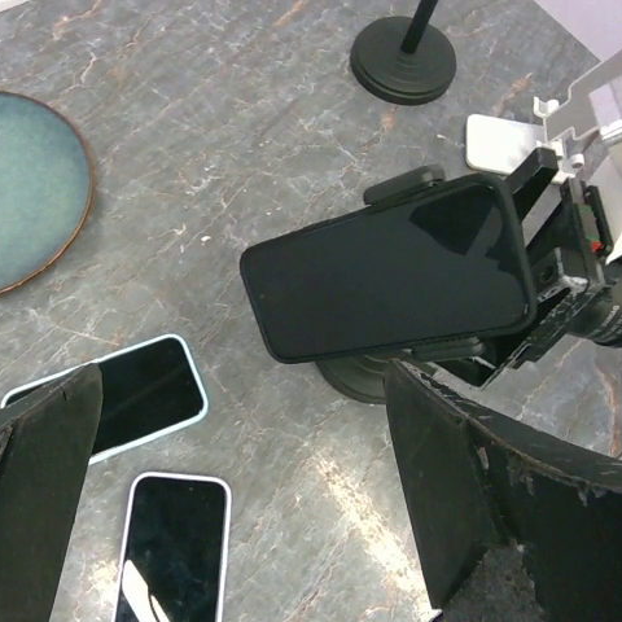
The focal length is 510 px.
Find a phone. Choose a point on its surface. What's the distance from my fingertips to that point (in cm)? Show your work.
Where the fingertips would meet: at (242, 376), depth ≈ 14.9 cm
Phone: at (172, 556), depth ≈ 36.0 cm
Ahead = object depth - fingertip depth = 36.0 - 14.9 = 21.1 cm
Right of the fingertips ≈ -5.2 cm
Down from the fingertips ≈ 15.5 cm
Distance = √(ahead² + right² + down²) = √(21.1² + (-5.2)² + 15.5²) = 26.7 cm
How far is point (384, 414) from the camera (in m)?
0.41
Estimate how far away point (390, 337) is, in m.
0.27
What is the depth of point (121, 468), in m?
0.39
